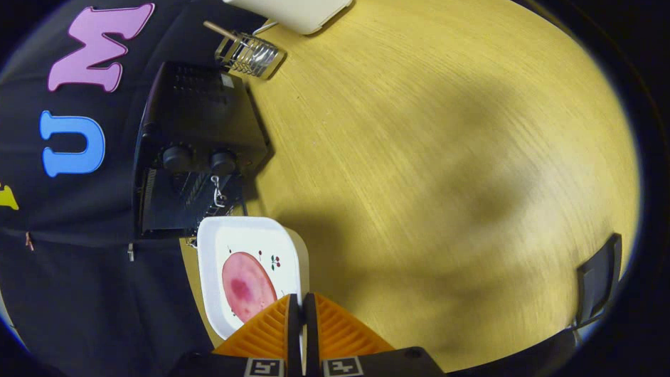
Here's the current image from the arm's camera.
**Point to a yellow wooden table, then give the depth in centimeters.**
(448, 150), 18.1cm

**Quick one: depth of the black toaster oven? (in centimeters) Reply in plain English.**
From the viewpoint of this photo, the black toaster oven is 25.2cm away.

